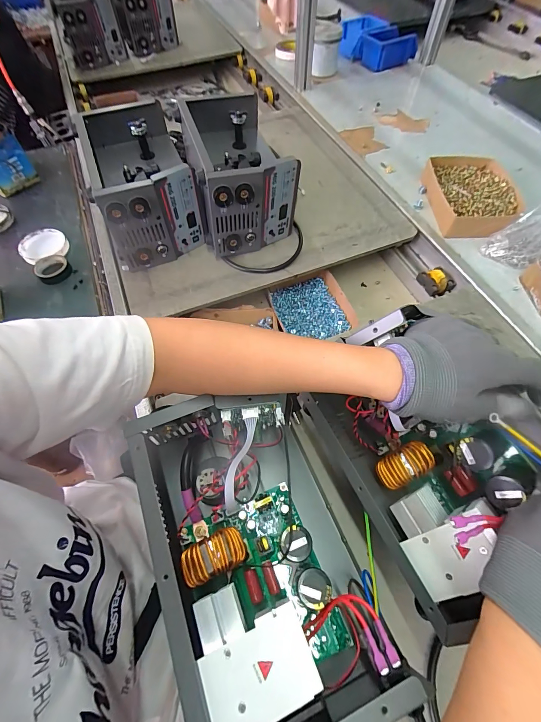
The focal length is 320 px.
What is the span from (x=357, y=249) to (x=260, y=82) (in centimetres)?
86.7

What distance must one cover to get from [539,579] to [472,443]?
106 mm

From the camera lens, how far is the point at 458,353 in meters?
0.269

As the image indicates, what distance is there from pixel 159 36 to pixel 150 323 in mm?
1382

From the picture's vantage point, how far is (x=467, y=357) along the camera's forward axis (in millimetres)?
267

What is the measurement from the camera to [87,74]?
106.3cm

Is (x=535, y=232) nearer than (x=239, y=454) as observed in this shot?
No

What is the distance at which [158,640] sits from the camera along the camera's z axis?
360 mm

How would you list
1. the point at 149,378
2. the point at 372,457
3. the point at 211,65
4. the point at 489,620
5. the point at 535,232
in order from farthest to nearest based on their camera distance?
1. the point at 211,65
2. the point at 535,232
3. the point at 372,457
4. the point at 149,378
5. the point at 489,620

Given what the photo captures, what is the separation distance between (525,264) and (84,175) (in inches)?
39.52

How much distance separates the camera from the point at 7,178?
0.717m

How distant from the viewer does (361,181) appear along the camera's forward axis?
758mm

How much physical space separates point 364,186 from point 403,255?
19.1 centimetres

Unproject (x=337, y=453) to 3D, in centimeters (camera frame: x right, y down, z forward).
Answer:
(7.4, 10.2, 35.6)

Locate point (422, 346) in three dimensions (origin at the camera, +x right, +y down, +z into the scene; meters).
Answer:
(0.133, -0.013, 0.281)

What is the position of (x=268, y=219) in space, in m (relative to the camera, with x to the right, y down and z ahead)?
(-0.004, -0.271, 0.618)

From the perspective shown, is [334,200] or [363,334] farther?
[334,200]

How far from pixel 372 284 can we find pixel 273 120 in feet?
1.963

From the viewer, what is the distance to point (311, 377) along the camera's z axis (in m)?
0.288

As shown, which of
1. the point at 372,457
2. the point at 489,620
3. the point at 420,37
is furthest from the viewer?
the point at 420,37

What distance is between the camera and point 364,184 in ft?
2.472

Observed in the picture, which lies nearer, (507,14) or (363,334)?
(363,334)

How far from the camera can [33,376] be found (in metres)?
0.232
